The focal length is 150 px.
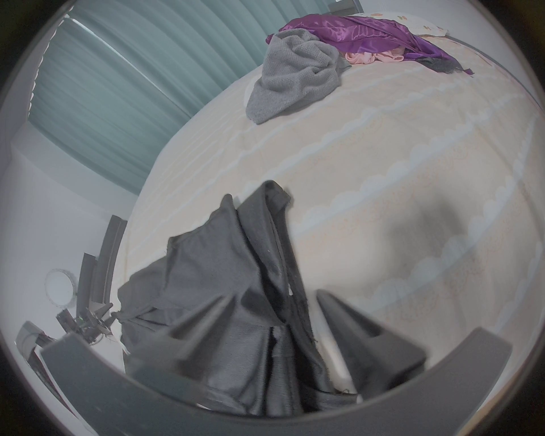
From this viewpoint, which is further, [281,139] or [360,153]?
[281,139]

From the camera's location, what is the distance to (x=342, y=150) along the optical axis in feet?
0.442

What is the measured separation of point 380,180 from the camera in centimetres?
10.5

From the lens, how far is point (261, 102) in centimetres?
22.2

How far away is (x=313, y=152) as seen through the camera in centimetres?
15.3

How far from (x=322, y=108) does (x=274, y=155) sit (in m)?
0.103

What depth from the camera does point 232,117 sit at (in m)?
0.336

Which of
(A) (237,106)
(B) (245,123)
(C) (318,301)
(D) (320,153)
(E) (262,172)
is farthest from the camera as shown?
(A) (237,106)

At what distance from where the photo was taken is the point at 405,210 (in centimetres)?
8.8

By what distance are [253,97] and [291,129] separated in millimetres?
133

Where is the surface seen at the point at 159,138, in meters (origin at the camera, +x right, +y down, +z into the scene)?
(-1.244, -0.872, 1.257)

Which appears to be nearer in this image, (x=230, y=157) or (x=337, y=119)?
(x=337, y=119)

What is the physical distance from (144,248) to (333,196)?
455 millimetres

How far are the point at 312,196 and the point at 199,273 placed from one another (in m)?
0.172

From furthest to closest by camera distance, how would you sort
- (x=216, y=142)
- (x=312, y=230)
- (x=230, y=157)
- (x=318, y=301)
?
(x=216, y=142)
(x=230, y=157)
(x=312, y=230)
(x=318, y=301)

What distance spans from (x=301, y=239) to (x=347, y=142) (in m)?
0.112

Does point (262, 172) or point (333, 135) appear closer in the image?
point (333, 135)

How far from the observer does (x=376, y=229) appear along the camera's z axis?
95mm

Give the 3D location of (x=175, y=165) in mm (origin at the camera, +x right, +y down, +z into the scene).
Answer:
(-328, -177, 428)

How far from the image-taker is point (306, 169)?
5.84 inches

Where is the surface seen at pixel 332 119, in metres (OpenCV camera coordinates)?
(0.077, -0.125, 0.157)

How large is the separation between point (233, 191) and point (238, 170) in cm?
3.7

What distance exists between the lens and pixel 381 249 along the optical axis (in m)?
0.089
